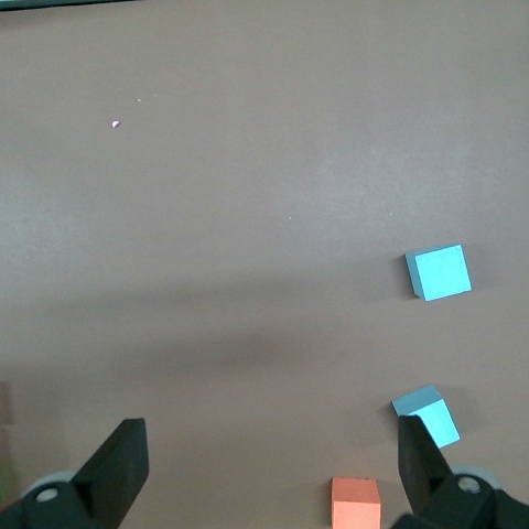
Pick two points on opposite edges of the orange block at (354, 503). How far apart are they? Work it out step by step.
True size: about 6.2 cm
Endpoints: (332, 503), (379, 503)
Size in the image = 379 - 332 = 47 px
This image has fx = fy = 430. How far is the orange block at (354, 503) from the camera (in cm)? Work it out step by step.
Depth = focal length * true size / size in the image = 430 * 6.2 / 47 = 56.7 cm
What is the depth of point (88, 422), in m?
0.61
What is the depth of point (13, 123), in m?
0.58
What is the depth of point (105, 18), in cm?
57.1
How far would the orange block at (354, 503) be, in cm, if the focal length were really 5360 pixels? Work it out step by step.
Depth = focal length * true size / size in the image = 5360 * 6.2 / 47 = 707.1 cm
